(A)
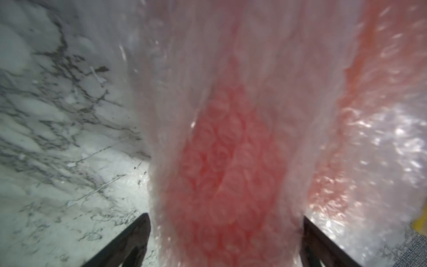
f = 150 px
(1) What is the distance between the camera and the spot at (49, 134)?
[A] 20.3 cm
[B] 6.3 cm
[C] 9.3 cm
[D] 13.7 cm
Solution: [C] 9.3 cm
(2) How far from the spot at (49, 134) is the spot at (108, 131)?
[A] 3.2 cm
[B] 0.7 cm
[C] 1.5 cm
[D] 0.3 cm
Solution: [A] 3.2 cm
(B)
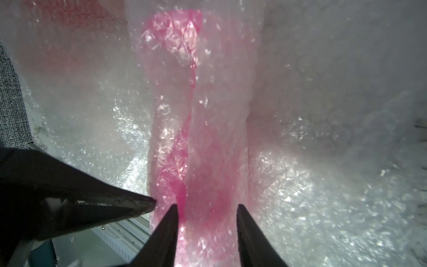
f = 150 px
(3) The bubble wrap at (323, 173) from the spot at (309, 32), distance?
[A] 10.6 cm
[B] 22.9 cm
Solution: [A] 10.6 cm
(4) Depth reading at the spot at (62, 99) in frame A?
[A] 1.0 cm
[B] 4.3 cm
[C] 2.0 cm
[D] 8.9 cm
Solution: [D] 8.9 cm
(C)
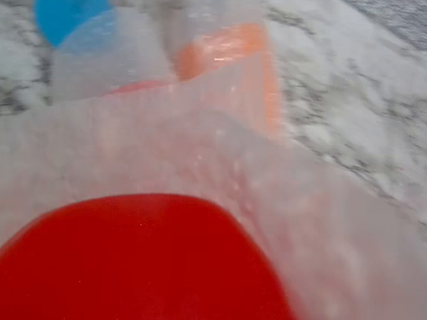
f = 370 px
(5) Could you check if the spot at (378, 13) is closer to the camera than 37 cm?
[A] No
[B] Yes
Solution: [A] No
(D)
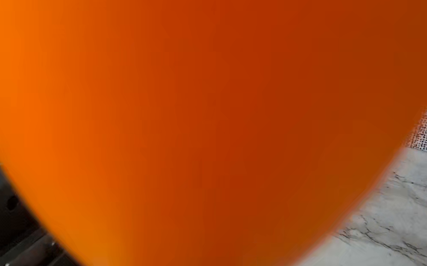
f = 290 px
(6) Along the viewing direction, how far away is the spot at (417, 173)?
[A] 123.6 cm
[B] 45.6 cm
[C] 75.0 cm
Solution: [B] 45.6 cm
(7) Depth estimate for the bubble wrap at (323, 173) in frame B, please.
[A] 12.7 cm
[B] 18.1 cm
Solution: [A] 12.7 cm
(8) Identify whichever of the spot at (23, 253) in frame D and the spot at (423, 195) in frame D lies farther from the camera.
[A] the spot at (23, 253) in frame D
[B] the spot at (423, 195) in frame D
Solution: [B] the spot at (423, 195) in frame D
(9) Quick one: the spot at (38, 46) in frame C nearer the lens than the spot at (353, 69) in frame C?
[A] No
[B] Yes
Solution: [B] Yes
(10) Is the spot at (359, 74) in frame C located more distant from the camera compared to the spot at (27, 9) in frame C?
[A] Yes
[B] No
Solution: [A] Yes
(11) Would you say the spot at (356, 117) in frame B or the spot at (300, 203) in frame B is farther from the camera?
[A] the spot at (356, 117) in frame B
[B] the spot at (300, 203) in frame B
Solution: [B] the spot at (300, 203) in frame B
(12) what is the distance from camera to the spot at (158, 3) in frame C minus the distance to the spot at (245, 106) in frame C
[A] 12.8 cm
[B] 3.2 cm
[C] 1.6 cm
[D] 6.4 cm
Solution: [D] 6.4 cm
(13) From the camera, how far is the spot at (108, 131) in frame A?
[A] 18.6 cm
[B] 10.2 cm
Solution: [B] 10.2 cm
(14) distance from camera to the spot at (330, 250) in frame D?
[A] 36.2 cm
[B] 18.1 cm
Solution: [A] 36.2 cm
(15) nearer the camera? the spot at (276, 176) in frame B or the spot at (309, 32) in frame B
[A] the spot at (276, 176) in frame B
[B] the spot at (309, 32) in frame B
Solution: [B] the spot at (309, 32) in frame B
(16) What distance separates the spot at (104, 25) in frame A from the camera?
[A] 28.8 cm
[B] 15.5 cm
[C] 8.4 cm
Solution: [C] 8.4 cm
